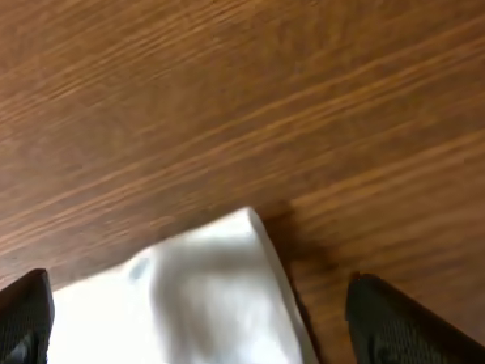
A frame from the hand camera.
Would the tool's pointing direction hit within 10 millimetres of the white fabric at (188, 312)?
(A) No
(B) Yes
A
